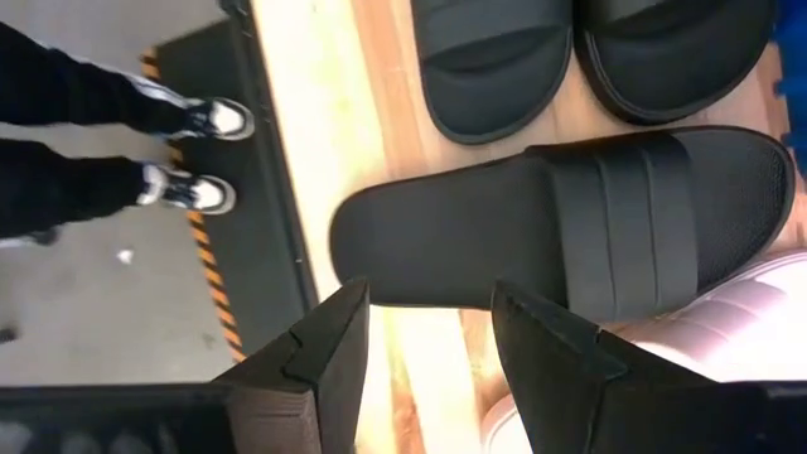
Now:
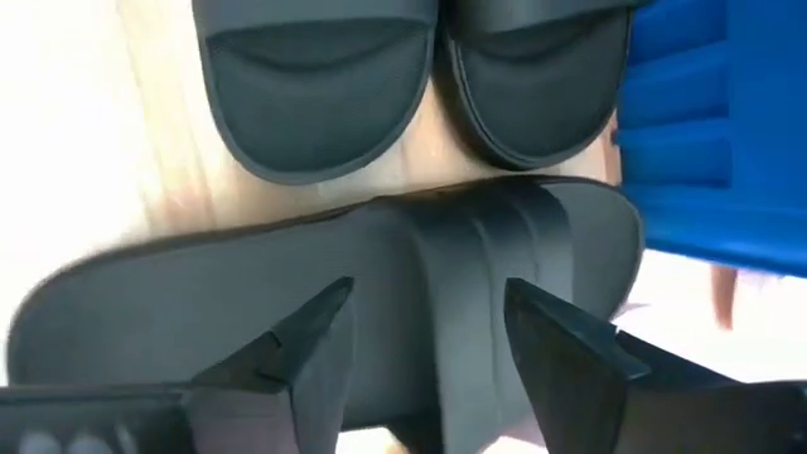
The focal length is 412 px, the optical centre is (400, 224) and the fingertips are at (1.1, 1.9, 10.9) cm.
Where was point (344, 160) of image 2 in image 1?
[505, 126]
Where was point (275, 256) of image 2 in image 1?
[461, 188]
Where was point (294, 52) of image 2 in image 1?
[474, 60]
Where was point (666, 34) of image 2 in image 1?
out of view
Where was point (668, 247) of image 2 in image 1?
out of view
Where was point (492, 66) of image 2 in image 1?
[625, 44]
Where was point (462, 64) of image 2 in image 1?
[595, 48]
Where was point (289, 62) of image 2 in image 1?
[473, 66]
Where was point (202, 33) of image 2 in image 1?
[421, 58]
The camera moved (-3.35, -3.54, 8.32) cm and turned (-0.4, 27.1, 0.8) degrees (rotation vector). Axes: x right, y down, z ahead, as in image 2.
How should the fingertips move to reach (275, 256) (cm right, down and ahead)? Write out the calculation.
Same point in image 1: (461, 188)
Lens distortion: small
With the camera's turn undone = (461, 188) rotated by (0.4, -27.1, -0.8) degrees = (260, 184)
Parallax in y = 184 − 256 = -72 px
Pixels from centre = 184 − 224 = -40 px
Depth = (focal length × move down − pixels from centre × move ahead) ÷ parallax = (412 × (-3.54) − (-40) × 8.32) ÷ (-72) = (-1458.48 − (-332.8)) ÷ (-72) = -1125.68 ÷ (-72) = 15.6 cm
Right of the camera = (x − centre x) × depth ÷ focal length = (275 − 400) × 15.6 ÷ 412 = -4.7 cm
Down from the camera = (y − centre y) × depth ÷ focal length = (256 − 224) × 15.6 ÷ 412 = 1.2 cm
From the fingertips = (right, down, depth) − fingertips = (-4.7, 1.2, 15.6) − (1.1, 1.9, 10.9) = (-5.8, -0.7, 4.7) cm
Between the fingers? no
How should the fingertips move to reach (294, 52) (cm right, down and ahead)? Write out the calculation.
Same point in image 1: (474, 60)
Lens distortion: small
With the camera's turn undone = (474, 60) rotated by (0.4, -27.1, -0.8) degrees = (272, 52)
Parallax in x = 272 − 294 = -22 px
Pixels from centre = 272 − 400 = -128 px
Depth = (focal length × move right − pixels from centre × move ahead) ÷ parallax = (412 × (-3.35) − (-128) × 8.32) ÷ (-22) = (-1380.2 − (-1064.96)) ÷ (-22) = -315.24 ÷ (-22) = 14.3 cm
Right of the camera = (x − centre x) × depth ÷ focal length = (294 − 400) × 14.3 ÷ 412 = -3.7 cm
Down from the camera = (y − centre y) × depth ÷ focal length = (52 − 224) × 14.3 ÷ 412 = -6.0 cm
From the fingertips = (right, down, depth) − fingertips = (-3.7, -6.0, 14.3) − (1.1, 1.9, 10.9) = (-4.8, -7.9, 3.4) cm
Between the fingers? no
